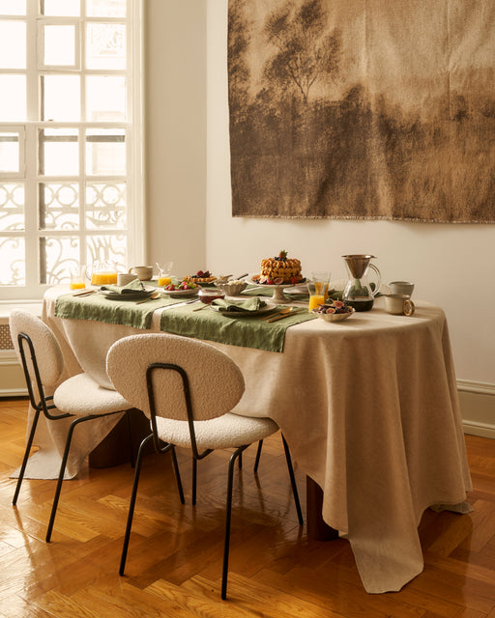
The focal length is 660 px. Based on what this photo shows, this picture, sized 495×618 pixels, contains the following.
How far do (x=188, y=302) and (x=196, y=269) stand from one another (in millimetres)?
1843

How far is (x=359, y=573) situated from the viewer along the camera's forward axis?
2107 mm

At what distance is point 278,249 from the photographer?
13.6 ft

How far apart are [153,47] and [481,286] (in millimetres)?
2514

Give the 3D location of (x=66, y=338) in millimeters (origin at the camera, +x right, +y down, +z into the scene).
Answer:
(-791, 129, 2871)

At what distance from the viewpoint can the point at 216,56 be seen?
4.29 metres

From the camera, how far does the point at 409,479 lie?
225cm

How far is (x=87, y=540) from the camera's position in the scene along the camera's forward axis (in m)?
2.33

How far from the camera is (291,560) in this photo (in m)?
2.20

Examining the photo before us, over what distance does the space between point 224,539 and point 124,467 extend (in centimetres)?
92

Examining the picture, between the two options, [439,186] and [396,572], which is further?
[439,186]

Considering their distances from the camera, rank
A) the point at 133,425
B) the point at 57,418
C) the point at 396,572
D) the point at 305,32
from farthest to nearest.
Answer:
the point at 305,32
the point at 133,425
the point at 57,418
the point at 396,572

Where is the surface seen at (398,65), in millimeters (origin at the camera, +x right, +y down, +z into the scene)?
(803, -1295, 3488)

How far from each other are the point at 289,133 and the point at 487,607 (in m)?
2.84

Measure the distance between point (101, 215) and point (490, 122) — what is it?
8.05ft

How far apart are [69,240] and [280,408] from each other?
103 inches

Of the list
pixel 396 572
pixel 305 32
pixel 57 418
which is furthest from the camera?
pixel 305 32

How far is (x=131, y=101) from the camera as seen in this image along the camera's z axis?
13.9 ft

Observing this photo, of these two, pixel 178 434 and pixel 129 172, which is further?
pixel 129 172

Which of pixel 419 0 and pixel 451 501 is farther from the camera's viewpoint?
pixel 419 0

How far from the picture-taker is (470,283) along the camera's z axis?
3.43 meters

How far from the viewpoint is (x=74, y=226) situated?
14.2ft

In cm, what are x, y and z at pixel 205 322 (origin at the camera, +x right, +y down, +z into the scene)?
(-15, 5, 236)
